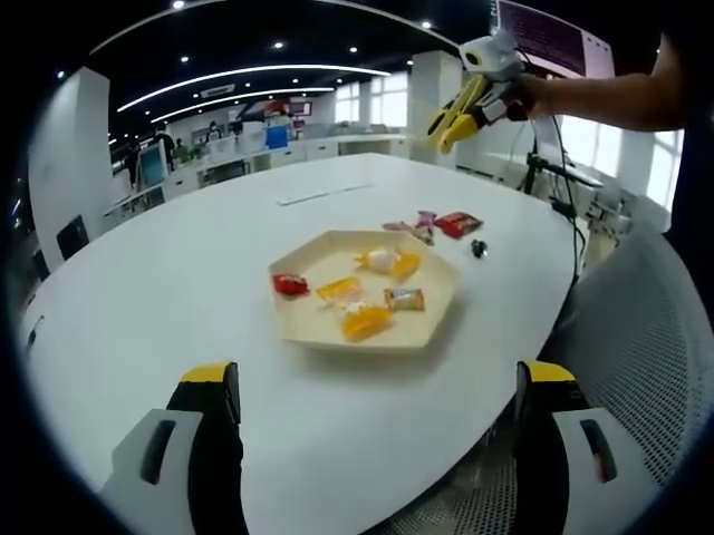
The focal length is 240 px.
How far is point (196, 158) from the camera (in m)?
3.57
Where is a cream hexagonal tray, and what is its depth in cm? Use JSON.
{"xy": [324, 261], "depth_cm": 32.1}
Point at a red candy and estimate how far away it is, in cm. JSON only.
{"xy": [288, 284], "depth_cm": 25.5}
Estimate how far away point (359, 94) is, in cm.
510.1
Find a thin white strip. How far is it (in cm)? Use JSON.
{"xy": [296, 89], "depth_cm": 490.3}
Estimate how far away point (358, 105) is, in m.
5.29
